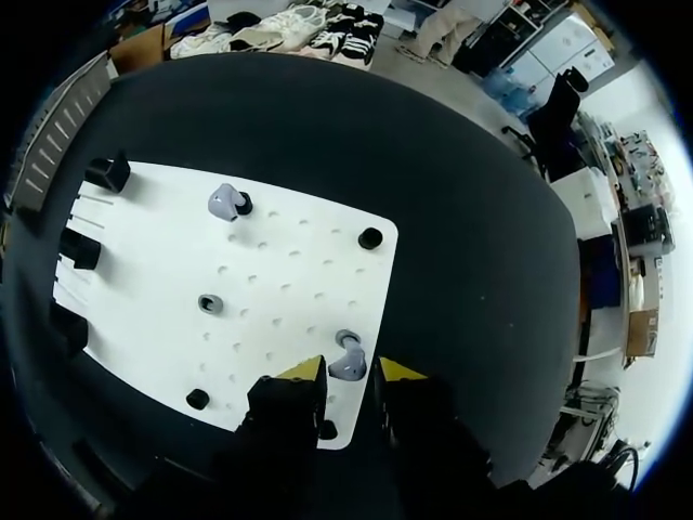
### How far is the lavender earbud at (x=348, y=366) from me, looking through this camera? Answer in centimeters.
9.7 centimeters

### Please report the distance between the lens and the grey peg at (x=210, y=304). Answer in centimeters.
10.8 centimeters

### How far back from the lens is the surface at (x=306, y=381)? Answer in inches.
3.3 inches

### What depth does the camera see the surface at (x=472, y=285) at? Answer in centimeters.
16.9 centimeters

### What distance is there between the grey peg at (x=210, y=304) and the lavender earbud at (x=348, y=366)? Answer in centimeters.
8.1 centimeters

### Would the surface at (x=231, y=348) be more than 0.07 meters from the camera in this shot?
yes

